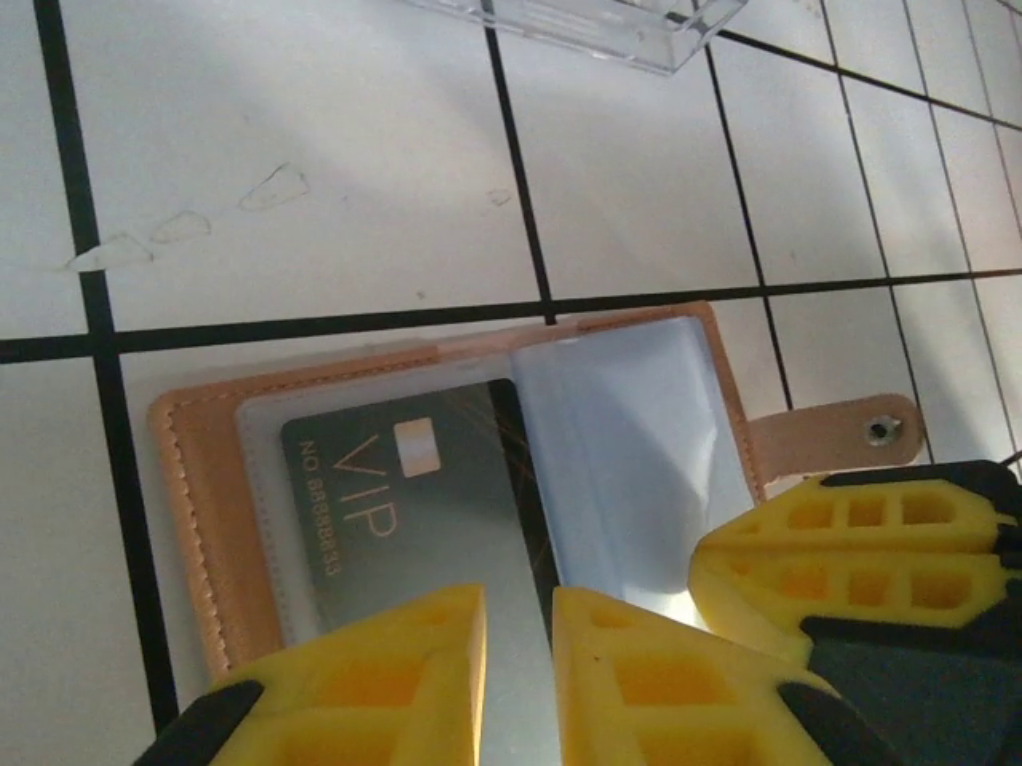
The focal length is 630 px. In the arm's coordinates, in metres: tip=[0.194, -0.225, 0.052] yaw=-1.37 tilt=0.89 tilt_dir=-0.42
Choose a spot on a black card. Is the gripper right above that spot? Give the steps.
Black card: at (415, 511)
Spot straight below the gripper: (406, 594)
Gap right in the image ≈ 0.001 m
Gap up in the image ≈ 0.016 m
Image right, in the arm's axes = (cos(yaw), sin(yaw)) = (cos(-1.37), sin(-1.37)) = (0.199, -0.980)
Image up, in the arm's axes = (-sin(yaw), cos(yaw)) = (0.980, 0.199)
Move = gap right × image right + gap up × image up = 0.001 × (0.199, -0.980) + 0.016 × (0.980, 0.199) = (0.016, 0.002) m
New position = tip + move = (0.194, -0.225) + (0.016, 0.002) = (0.210, -0.223) m
Distance to move = √(0.016² + 0.002²) = 0.016 m
Lined up (within 0.02 m)? 0.016 < 0.02, so yes
